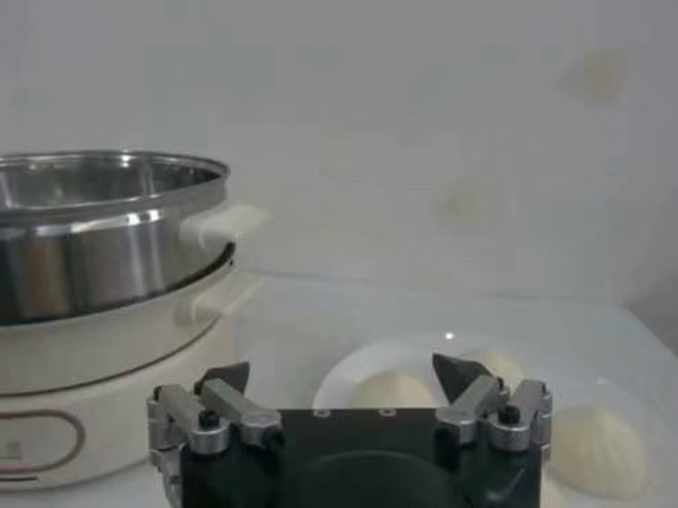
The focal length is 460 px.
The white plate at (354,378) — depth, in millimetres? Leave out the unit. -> 470
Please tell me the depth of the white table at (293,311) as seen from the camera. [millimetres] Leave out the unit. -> 632
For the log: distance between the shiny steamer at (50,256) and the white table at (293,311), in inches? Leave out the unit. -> 15.1
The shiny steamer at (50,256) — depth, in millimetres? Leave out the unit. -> 274
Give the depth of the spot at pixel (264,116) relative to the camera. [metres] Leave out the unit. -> 0.671
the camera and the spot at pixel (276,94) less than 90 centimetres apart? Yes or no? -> yes
